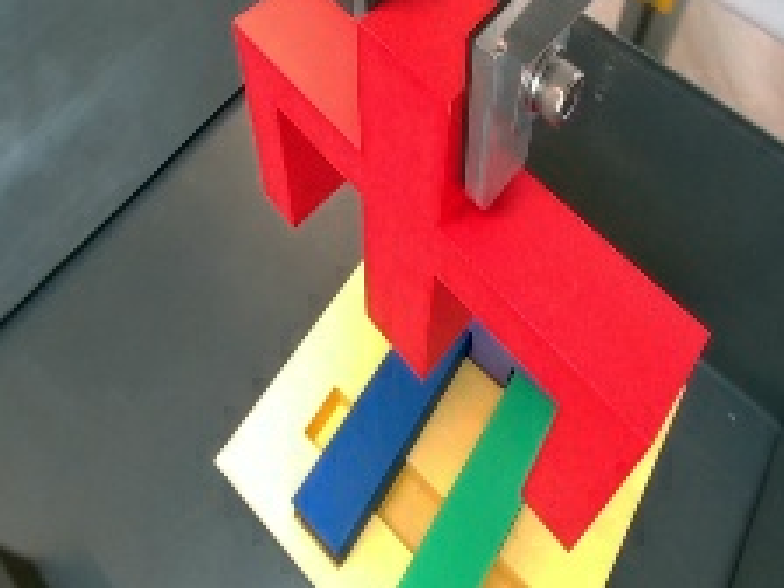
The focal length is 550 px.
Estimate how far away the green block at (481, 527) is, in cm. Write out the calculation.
Physical span ≈ 3.8 cm
Endpoints: (442, 508), (504, 539)
Apparent span = √((504 − 442)² + (539 − 508)²) = 69 px
Distance = focal length × physical span / apparent span = 550 × 3.8 / 69 = 30.3 cm
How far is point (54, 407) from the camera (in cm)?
42.7
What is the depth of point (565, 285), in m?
0.133
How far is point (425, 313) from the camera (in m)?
0.167
